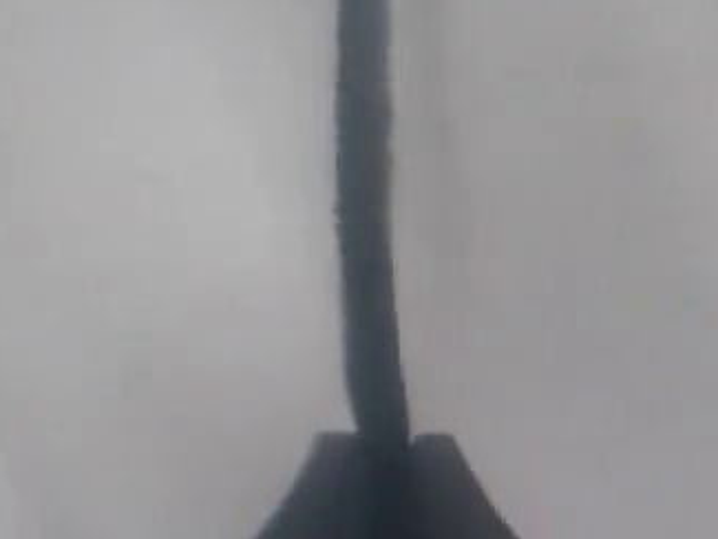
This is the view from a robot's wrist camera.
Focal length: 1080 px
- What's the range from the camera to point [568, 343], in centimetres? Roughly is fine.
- 18 centimetres
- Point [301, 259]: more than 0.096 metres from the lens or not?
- Yes
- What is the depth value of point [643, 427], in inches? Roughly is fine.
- 7 inches
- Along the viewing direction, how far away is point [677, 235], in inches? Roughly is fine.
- 7 inches
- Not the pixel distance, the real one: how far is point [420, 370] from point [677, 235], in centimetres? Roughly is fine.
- 5 centimetres
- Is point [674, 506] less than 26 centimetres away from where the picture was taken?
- Yes
